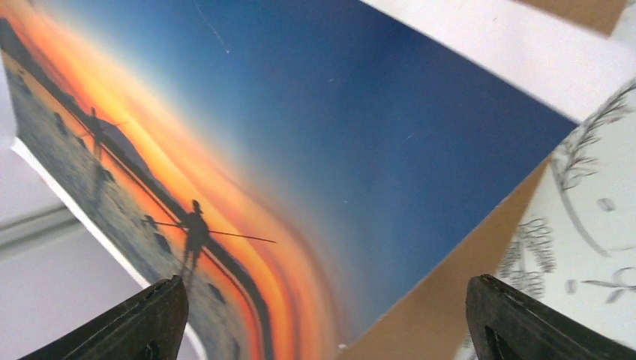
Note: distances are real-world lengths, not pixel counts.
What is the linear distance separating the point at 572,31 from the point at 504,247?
67 millimetres

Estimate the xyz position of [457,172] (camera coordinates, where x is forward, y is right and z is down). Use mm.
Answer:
(108, 46, -2)

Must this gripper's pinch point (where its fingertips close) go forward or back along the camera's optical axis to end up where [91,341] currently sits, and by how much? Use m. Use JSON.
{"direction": "back", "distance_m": 0.035}

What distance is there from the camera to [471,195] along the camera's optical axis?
0.354ft

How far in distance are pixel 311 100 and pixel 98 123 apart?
0.197m

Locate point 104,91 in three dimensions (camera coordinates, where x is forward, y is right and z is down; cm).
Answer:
(22.0, -14.7, -6.0)

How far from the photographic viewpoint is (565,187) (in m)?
0.097

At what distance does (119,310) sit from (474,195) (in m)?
0.105

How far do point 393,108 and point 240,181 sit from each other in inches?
3.66

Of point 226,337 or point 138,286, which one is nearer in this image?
point 226,337

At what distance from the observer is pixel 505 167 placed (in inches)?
3.92

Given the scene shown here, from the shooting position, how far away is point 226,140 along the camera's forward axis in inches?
6.59

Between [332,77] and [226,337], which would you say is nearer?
[332,77]

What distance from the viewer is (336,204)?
14.1 cm

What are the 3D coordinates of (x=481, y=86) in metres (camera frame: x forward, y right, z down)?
(0.096, 0.048, -0.028)

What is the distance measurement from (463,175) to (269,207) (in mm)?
94

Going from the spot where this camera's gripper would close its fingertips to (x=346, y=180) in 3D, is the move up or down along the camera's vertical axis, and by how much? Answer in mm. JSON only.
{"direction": "up", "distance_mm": 34}

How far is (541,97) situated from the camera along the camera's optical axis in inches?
3.50

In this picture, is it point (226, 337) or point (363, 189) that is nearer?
point (363, 189)

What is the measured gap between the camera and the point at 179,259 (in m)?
0.238

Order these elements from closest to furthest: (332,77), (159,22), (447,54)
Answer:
(447,54) < (332,77) < (159,22)

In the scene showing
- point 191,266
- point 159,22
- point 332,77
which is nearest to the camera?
point 332,77

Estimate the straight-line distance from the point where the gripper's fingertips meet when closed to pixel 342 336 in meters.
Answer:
0.085

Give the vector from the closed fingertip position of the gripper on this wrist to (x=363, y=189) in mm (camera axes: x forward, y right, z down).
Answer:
(35, 16, -30)

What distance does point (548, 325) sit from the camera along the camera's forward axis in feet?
0.204

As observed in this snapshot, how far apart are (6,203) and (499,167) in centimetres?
48.5

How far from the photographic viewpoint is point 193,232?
214mm
